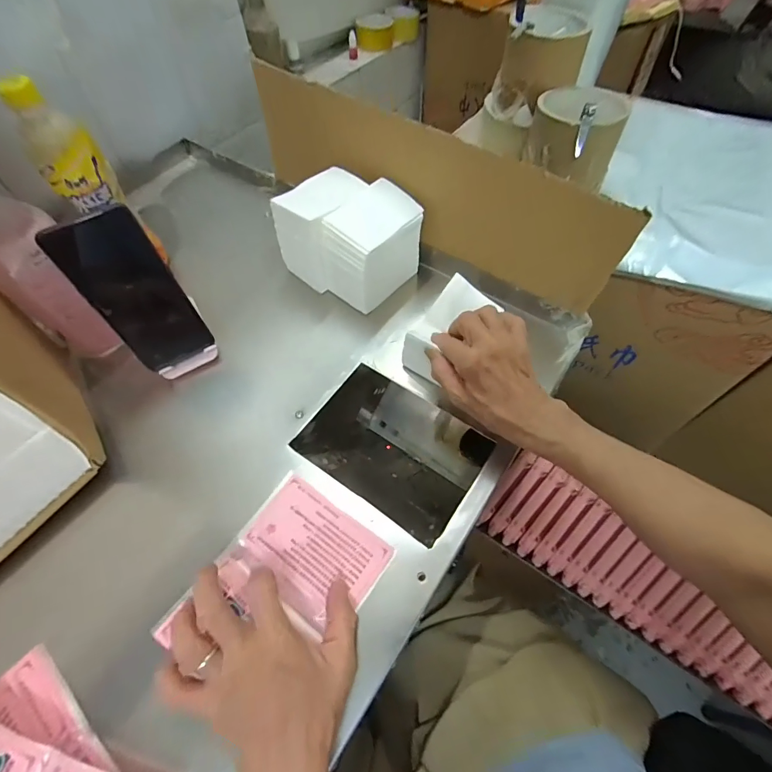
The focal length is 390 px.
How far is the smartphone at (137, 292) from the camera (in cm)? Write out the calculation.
Edges: (77, 220), (204, 365)
Physical size across the line of sight ~ 19.1 cm
Apparent size = sqrt((204 - 77)**2 + (365 - 220)**2) = 193 px
Distance = focal length * physical size / apparent size = 390 * 19.1 / 193 = 38.6 cm
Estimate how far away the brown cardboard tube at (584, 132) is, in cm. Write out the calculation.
Edges: (595, 87), (559, 177)
Physical size across the line of sight ~ 11.4 cm
Apparent size = sqrt((595 - 559)**2 + (177 - 87)**2) = 97 px
Distance = focal length * physical size / apparent size = 390 * 11.4 / 97 = 45.8 cm
